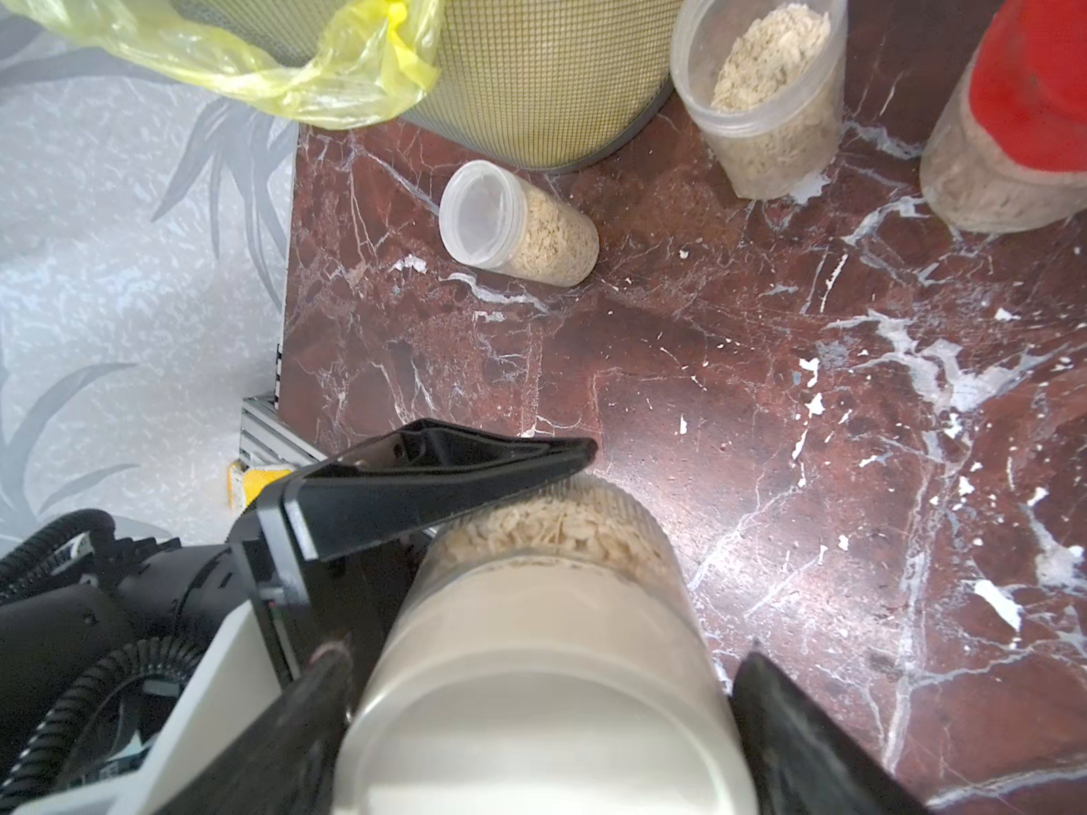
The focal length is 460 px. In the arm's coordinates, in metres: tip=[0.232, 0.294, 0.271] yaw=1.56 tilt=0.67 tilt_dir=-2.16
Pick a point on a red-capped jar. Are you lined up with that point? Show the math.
Red-capped jar: pixel (1063, 106)
Spot straight below the gripper: (539, 671)
Offset right in the picture ≈ 0.097 m
Offset up in the picture ≈ 0.129 m
Picture right, in the arm's axes = (cos(yaw), sin(yaw)) = (cos(1.56), sin(1.56)) = (0.011, 1.000)
Picture up, in the arm's axes = (-sin(yaw), cos(yaw)) = (-1.000, 0.011)
Move = offset right × picture right + offset up × picture up = 0.097 × (0.011, 1.000) + 0.129 × (-1.000, 0.011) = (-0.128, 0.098) m
Goal = tip + move = (0.232, 0.294) + (-0.128, 0.098) = (0.104, 0.392) m
Length of the move = √((-0.128)² + 0.098²) = 0.161 m
Lined up (within 0.02 m)? 0.161 ≥ 0.02, so no
